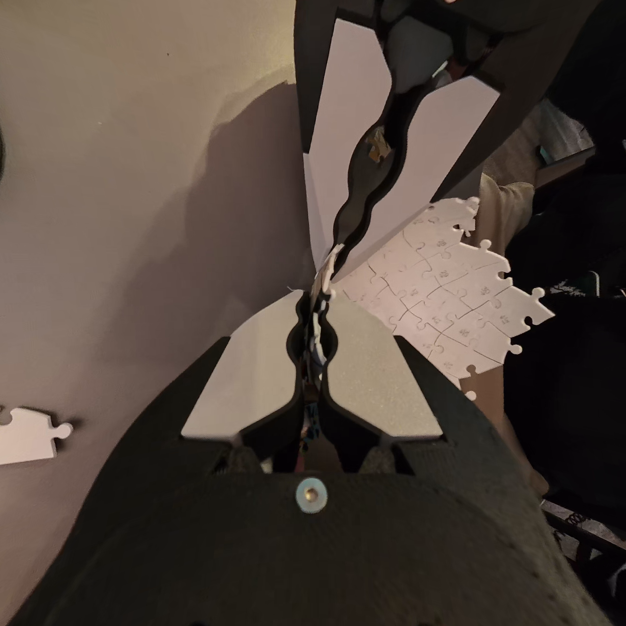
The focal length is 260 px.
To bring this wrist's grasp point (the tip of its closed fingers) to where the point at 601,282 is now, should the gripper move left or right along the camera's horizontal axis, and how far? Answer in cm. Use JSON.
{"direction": "right", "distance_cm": 26.2}

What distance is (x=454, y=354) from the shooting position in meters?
0.170

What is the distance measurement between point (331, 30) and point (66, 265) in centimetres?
13.7

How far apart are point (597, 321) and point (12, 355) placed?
0.387 m

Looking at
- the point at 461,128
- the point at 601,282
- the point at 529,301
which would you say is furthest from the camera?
the point at 601,282

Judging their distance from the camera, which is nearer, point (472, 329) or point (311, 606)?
point (311, 606)

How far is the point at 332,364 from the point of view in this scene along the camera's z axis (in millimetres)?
82

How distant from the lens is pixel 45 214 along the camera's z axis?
0.361ft

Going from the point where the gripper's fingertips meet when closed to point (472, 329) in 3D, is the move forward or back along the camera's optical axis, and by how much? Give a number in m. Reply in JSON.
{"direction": "forward", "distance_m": 0.023}

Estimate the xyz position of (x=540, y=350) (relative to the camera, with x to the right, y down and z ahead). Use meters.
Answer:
(0.231, 0.038, 0.267)

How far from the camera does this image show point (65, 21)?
0.115 meters

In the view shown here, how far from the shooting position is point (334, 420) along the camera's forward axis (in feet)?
0.227

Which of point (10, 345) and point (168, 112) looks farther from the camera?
point (168, 112)

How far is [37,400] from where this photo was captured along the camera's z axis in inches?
4.23

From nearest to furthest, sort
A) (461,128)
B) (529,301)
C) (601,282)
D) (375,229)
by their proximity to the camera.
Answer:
(461,128), (375,229), (529,301), (601,282)

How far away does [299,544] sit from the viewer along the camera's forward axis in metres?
0.043

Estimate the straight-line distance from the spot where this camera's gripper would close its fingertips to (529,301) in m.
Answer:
0.121

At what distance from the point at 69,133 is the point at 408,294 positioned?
192 millimetres

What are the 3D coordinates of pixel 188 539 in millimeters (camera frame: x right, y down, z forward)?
(-21, 38, 44)

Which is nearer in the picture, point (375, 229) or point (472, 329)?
point (375, 229)

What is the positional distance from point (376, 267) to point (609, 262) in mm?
236

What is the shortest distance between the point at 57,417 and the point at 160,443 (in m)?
0.088

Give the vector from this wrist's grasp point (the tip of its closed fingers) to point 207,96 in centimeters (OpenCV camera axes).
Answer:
(-5.8, -10.9, 0.2)

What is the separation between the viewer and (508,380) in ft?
0.974

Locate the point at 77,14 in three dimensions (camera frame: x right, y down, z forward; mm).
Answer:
(-105, -133, 117)

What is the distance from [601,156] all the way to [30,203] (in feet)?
1.693

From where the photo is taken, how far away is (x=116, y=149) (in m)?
0.123
